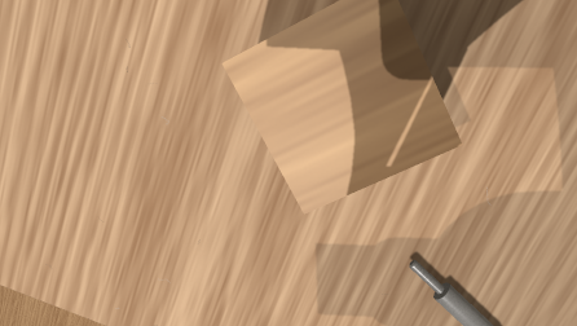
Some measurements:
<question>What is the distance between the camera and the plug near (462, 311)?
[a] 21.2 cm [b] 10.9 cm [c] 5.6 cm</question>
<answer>a</answer>
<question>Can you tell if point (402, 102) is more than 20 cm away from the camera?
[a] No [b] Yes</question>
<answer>a</answer>
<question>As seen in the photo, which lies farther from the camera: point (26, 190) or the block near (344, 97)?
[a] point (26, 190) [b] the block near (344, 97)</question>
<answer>a</answer>
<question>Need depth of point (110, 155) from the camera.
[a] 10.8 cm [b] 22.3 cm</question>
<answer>b</answer>
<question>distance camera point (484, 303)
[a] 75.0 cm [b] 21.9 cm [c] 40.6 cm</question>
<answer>b</answer>
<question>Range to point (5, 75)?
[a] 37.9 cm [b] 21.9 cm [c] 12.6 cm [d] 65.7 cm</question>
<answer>b</answer>
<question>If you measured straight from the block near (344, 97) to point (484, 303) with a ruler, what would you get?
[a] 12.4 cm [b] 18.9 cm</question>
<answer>a</answer>
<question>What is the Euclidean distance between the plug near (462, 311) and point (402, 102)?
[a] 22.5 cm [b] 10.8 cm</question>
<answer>b</answer>
